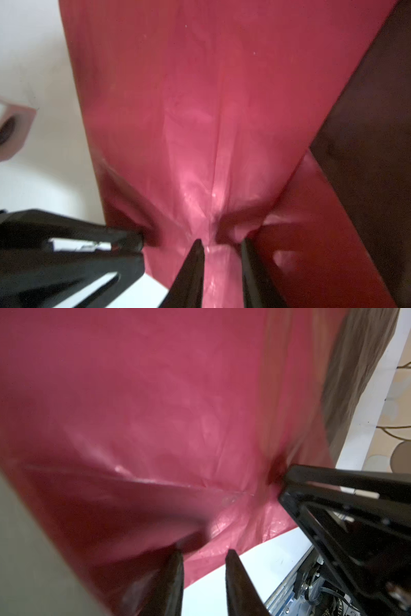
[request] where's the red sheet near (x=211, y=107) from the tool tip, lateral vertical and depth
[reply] Left by 0.4cm, up by 6.6cm, forward by 2.7cm
